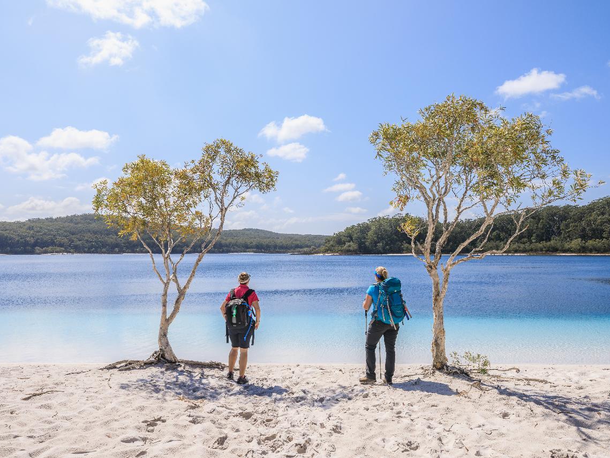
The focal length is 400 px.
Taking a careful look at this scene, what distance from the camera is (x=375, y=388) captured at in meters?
7.38

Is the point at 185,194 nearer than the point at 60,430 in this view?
No

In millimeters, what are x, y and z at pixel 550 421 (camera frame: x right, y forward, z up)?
(3424, 5412, -2687)

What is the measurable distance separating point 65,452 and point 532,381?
8.12m

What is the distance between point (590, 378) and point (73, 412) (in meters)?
9.64

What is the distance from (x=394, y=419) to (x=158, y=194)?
23.4ft

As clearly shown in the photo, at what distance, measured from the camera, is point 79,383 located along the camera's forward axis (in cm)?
756

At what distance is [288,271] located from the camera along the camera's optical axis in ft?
193

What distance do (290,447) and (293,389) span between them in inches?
98.7

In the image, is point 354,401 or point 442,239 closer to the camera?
point 354,401

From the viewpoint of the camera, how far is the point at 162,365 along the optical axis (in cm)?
894

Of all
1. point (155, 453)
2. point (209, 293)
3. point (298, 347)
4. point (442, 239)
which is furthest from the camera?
point (209, 293)

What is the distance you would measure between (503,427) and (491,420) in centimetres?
23

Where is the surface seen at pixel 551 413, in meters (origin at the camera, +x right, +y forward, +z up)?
(3.64, 5.72, -2.72)

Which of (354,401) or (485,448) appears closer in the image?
(485,448)

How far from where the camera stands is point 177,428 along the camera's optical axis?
541 cm

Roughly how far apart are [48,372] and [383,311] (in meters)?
7.34

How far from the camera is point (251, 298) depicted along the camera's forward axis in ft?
25.7

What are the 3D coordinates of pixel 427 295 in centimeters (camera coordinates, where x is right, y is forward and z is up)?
(870, 2787, -475)

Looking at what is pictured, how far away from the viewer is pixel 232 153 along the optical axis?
388 inches

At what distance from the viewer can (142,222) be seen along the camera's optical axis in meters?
9.70

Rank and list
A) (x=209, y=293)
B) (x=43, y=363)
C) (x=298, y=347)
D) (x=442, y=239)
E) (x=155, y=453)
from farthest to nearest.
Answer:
(x=209, y=293) → (x=298, y=347) → (x=43, y=363) → (x=442, y=239) → (x=155, y=453)

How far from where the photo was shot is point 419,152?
8.59 metres
